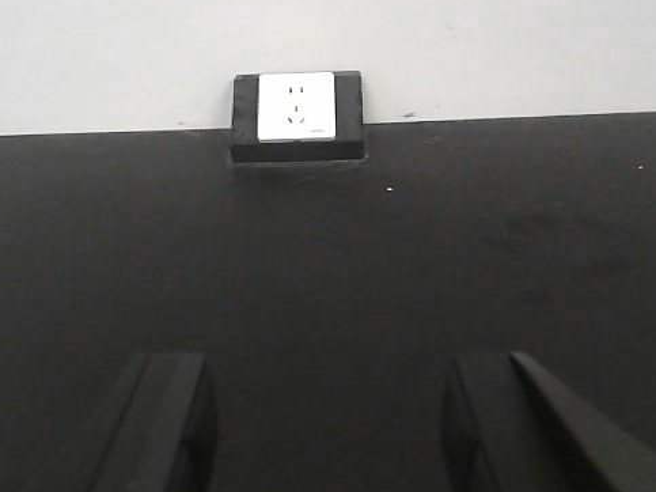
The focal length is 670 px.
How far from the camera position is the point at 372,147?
2.468 feet

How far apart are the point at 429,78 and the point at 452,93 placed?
0.112 feet

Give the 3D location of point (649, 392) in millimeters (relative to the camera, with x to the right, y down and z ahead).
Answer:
(217, 98, 460)

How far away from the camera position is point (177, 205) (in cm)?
67.4

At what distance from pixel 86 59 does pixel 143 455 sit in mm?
757

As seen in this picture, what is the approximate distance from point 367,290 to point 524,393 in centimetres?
45.7

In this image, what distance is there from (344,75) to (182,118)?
0.671ft

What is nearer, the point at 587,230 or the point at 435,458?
the point at 435,458

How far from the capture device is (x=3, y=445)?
449mm

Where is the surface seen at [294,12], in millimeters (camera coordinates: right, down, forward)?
(-37, -254, 724)

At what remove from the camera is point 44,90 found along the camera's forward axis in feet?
2.564

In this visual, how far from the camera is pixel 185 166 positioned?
2.421 ft

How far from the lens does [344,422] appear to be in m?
0.451

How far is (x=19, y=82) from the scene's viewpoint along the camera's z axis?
2.545 ft

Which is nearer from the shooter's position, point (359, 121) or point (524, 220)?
point (524, 220)

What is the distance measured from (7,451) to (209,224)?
0.269 meters

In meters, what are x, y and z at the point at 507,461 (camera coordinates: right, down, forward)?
(0.023, 0.028, 0.088)

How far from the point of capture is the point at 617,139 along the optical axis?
0.741 metres

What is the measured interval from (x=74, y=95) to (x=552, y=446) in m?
0.796

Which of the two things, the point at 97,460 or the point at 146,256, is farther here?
the point at 146,256

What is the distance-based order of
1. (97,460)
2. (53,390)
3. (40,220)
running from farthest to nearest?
(40,220)
(53,390)
(97,460)

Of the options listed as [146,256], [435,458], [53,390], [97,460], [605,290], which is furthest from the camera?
[146,256]

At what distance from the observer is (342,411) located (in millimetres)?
458
